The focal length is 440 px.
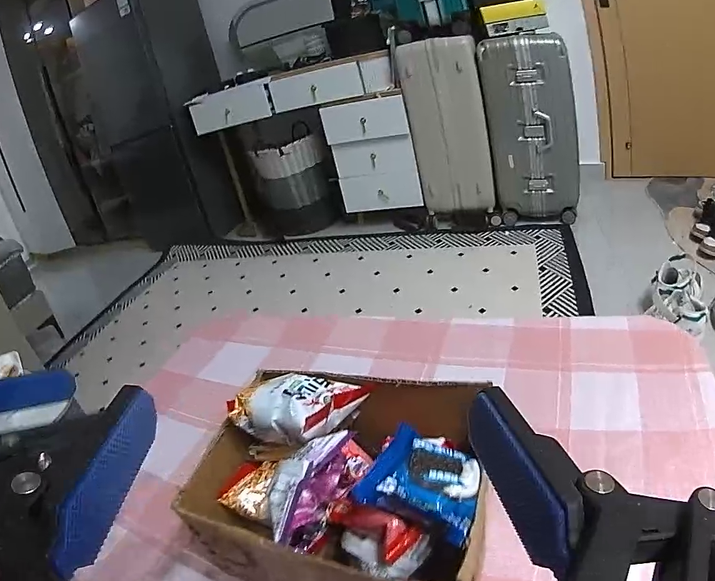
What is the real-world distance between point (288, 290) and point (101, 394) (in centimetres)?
95.3

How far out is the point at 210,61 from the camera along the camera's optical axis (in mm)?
2393

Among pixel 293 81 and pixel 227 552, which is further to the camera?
pixel 293 81

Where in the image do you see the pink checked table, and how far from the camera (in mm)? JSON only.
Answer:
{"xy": [614, 390], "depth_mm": 426}

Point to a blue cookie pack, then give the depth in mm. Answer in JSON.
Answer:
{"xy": [428, 476], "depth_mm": 261}

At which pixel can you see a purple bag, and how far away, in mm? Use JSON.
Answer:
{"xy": [314, 490], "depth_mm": 282}

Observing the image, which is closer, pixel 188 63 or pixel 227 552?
pixel 227 552

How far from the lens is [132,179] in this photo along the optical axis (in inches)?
100.50

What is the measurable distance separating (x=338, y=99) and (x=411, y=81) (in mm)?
382

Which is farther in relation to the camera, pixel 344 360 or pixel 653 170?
pixel 653 170

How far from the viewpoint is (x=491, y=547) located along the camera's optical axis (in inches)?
12.55

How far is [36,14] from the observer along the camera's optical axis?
85.26 inches

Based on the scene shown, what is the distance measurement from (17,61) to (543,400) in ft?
13.352

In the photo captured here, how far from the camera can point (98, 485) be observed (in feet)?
0.229

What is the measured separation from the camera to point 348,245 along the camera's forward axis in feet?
7.493

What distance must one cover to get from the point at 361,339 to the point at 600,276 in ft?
4.515

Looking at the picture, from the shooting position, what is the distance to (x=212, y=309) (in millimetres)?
1968

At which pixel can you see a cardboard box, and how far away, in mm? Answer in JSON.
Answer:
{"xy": [328, 576], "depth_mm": 236}

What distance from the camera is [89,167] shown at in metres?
2.801

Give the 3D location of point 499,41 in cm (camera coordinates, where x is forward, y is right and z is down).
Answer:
(166.3, 66.4, -109.5)

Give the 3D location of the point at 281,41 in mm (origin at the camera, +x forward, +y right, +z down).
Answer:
(2238, -412, -1451)
